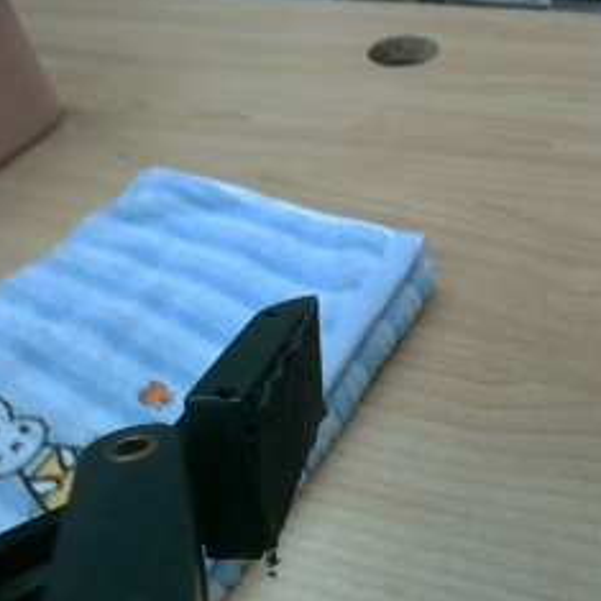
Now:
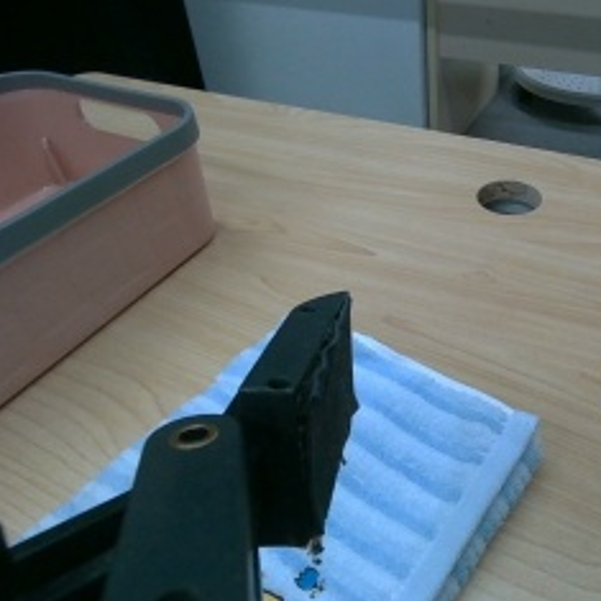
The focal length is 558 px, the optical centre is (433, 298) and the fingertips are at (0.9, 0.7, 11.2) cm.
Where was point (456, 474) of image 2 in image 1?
[331, 304]
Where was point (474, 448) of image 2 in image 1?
[352, 275]
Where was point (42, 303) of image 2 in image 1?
out of view
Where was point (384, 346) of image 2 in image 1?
[250, 190]
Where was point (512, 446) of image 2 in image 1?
[396, 267]
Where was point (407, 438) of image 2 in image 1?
[279, 280]
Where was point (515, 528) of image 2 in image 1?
[406, 358]
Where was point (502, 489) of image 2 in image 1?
[385, 312]
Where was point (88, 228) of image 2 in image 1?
out of view
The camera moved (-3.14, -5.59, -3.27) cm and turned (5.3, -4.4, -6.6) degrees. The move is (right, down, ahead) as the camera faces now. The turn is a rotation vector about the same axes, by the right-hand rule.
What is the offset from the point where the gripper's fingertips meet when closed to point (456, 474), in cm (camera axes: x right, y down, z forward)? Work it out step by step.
Match in image 1: (331, 304)
Lens distortion: small
With the camera's turn undone = (331, 304) rotated by (-5.3, 4.4, 6.6) degrees = (371, 346)
Shift in y = 346 - 474 = -128 px
Pixels from centre = 346 - 298 = 48 px
Depth = (focal length · move down - pixels from centre · move ahead) / shift = (558 · (-5.59) - 48 · (-3.27)) / (-128) = (-3119.22 - (-156.96)) / (-128) = -2962.26 / (-128) = 23.1 cm
Right of the camera = (x - centre x) · depth / focal length = (456 - 433) · 23.1 / 558 = 1.0 cm
Down from the camera = (y - centre y) · depth / focal length = (474 - 298) · 23.1 / 558 = 7.3 cm
From the fingertips = (right, down, depth) - fingertips = (1.0, 7.3, 23.1) - (0.9, 0.7, 11.2) = (0.1, 6.6, 11.9) cm
Between the fingers? no
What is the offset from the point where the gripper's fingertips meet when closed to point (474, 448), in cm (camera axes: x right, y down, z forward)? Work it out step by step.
Match in image 1: (352, 275)
Lens distortion: small
With the camera's turn undone = (352, 275) rotated by (-5.3, 4.4, 6.6) degrees = (395, 320)
Shift in y = 320 - 448 = -128 px
Pixels from centre = 320 - 298 = 22 px
Depth = (focal length · move down - pixels from centre · move ahead) / shift = (558 · (-5.59) - 22 · (-3.27)) / (-128) = (-3119.22 - (-71.94)) / (-128) = -3047.28 / (-128) = 23.8 cm
Right of the camera = (x - centre x) · depth / focal length = (474 - 433) · 23.8 / 558 = 1.7 cm
Down from the camera = (y - centre y) · depth / focal length = (448 - 298) · 23.8 / 558 = 6.4 cm
From the fingertips = (right, down, depth) - fingertips = (1.7, 6.4, 23.8) - (0.9, 0.7, 11.2) = (0.8, 5.7, 12.6) cm
Between the fingers? no
